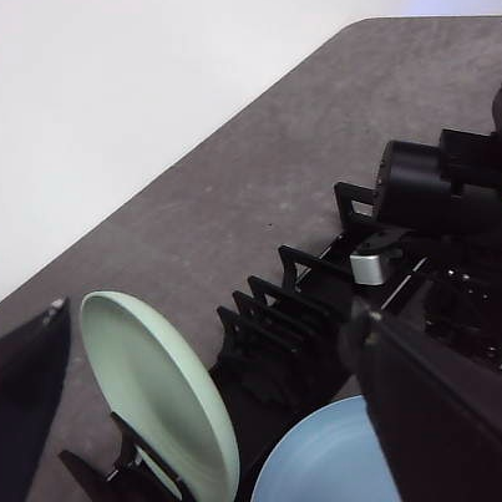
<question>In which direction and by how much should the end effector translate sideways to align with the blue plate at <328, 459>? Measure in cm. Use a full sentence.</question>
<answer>The lateral offset of the blue plate at <328, 459> from the gripper fingertips is 9.8 cm to the right.</answer>
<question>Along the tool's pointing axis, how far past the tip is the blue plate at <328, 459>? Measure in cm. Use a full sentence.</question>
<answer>The forward offset of the blue plate at <328, 459> from the gripper's fingertips along the gripper's pointing direction is 25.7 cm.</answer>
